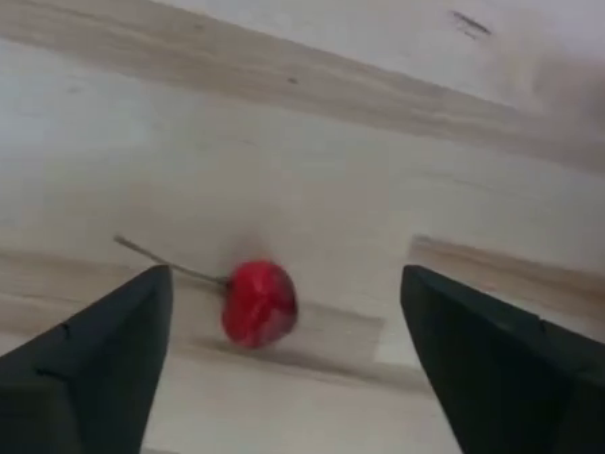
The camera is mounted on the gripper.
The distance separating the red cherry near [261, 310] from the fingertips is 1.6 cm.
